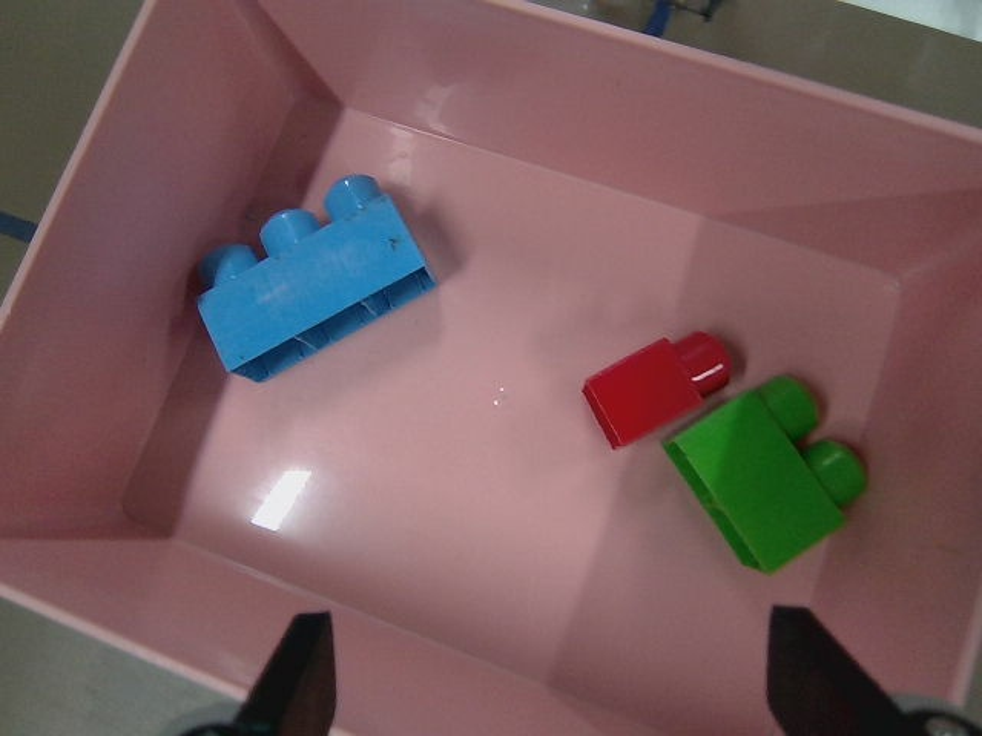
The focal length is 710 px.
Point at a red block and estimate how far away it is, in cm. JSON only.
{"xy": [655, 384], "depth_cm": 32.1}
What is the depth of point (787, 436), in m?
0.311
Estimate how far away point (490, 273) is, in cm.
34.7
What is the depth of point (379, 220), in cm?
30.9
